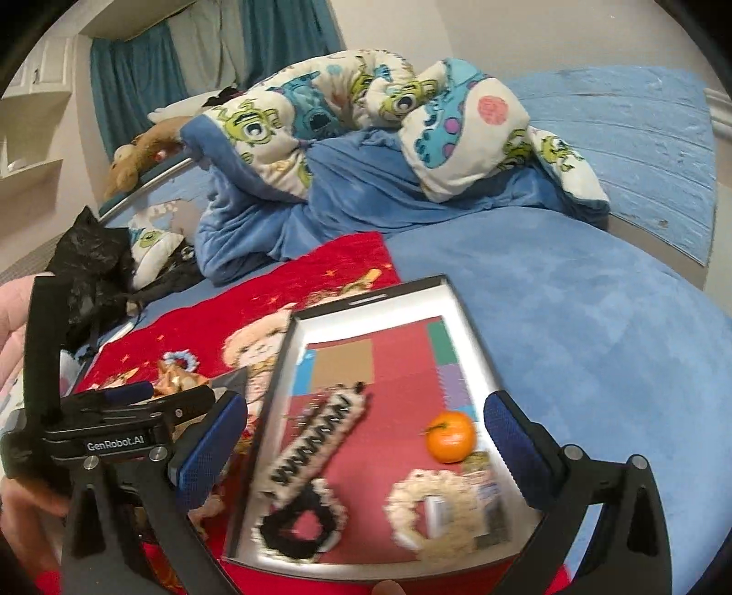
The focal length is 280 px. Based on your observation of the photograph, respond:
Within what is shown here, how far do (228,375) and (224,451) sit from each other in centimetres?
31.0

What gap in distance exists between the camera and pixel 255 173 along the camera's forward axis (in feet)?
2.059

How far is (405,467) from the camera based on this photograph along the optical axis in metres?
0.192

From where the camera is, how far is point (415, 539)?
0.130 m

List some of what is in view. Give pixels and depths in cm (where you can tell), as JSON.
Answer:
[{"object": "bed", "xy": [572, 320], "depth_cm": 26.9}, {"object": "black bag", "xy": [92, 265]}, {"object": "crumpled monster-print quilt", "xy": [347, 136], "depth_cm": 73.3}, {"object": "black-rimmed tray", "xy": [459, 313], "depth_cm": 29.8}]

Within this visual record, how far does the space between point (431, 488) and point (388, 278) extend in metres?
0.340

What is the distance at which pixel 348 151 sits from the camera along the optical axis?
2.277 feet

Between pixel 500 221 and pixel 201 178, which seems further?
pixel 201 178

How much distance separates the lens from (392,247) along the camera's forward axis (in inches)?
23.13

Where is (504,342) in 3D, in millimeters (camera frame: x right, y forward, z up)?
(155, 284, -35)

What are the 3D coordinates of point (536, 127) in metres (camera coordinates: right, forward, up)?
(0.518, 0.596, 0.550)

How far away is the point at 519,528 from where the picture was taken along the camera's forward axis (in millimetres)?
120

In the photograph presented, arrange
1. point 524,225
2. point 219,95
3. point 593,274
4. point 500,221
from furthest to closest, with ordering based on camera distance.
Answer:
1. point 219,95
2. point 500,221
3. point 524,225
4. point 593,274

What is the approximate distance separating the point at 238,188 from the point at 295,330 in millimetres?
533

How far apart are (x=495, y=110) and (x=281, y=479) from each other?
0.755 metres

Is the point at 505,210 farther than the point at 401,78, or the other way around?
the point at 401,78

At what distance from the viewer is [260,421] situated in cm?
23.4

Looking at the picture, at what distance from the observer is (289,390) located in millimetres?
298
